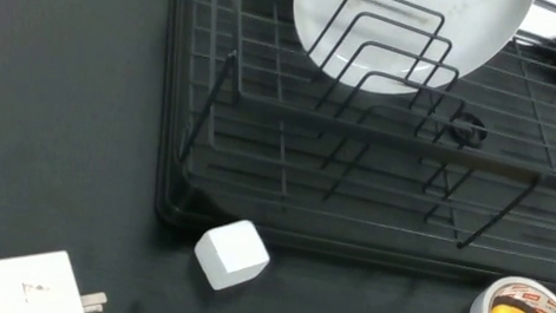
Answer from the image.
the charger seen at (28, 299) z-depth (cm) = 39
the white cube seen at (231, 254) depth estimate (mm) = 465
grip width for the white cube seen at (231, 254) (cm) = 4
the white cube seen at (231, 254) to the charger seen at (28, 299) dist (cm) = 13
